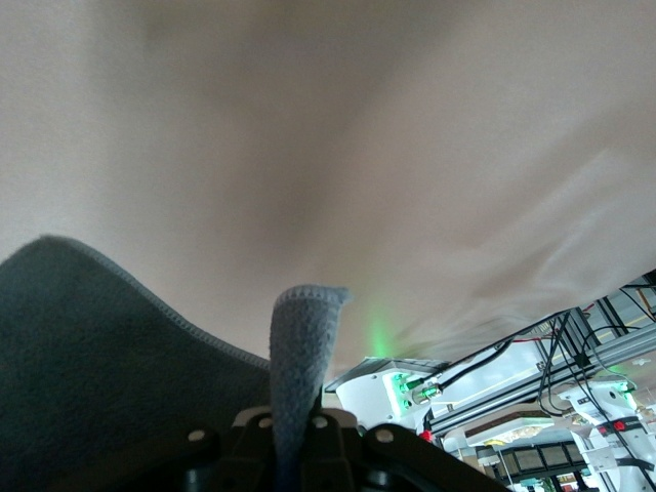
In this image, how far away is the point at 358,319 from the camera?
0.578 m

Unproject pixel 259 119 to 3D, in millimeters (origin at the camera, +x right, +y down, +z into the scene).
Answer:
(-51, -93, 286)

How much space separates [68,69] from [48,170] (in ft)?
0.295

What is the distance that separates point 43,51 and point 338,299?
23.4 cm

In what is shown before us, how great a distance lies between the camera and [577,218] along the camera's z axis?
0.455 metres

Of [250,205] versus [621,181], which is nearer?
[250,205]

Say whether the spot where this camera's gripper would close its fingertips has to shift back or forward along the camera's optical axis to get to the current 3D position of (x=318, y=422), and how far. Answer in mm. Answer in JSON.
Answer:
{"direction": "back", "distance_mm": 47}

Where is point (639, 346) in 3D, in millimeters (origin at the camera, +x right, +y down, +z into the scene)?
(963, 310, 1227)

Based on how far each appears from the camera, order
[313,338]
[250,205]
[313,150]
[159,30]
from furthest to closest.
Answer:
[250,205] > [313,150] > [159,30] > [313,338]

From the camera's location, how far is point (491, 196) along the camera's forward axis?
397 millimetres

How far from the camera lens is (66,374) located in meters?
0.158

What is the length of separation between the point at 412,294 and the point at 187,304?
0.957 ft

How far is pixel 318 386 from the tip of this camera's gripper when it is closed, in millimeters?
44

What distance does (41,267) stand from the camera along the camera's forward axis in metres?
0.181

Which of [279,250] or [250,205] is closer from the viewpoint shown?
[250,205]

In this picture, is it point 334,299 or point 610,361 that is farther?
point 610,361

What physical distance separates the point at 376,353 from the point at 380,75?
20.78 inches

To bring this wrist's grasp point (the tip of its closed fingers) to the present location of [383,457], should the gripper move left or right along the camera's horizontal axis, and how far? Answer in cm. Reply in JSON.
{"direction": "right", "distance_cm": 2.5}

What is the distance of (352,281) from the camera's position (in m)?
0.489

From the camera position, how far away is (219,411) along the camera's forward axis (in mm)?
157

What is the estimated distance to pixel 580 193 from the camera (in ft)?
1.365

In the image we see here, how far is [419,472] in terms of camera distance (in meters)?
0.094

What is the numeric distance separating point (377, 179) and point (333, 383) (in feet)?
1.849

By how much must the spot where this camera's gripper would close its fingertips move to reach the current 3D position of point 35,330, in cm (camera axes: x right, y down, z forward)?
(-11.4, -2.5, 0.2)

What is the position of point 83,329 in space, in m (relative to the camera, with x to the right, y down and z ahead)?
(-0.105, 0.035, 0.168)

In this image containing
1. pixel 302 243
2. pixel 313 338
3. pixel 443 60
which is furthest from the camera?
pixel 302 243

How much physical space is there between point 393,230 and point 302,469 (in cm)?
34.3
